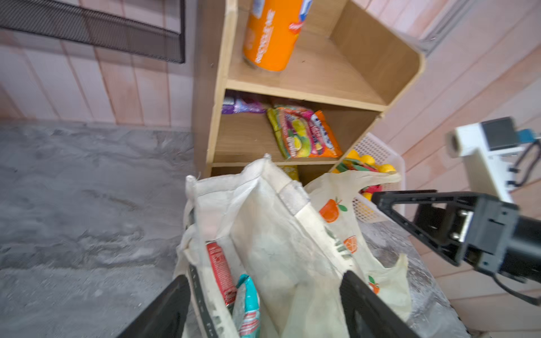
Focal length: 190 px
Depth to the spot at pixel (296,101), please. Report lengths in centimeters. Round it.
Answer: about 50 cm
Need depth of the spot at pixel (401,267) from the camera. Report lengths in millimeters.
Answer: about 507 mm
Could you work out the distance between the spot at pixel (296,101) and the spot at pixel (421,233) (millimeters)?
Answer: about 397 mm
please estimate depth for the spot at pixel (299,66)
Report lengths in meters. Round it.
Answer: about 0.32 m
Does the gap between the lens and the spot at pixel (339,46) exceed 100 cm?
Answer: no
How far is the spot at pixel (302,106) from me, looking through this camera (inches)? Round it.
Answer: about 19 in
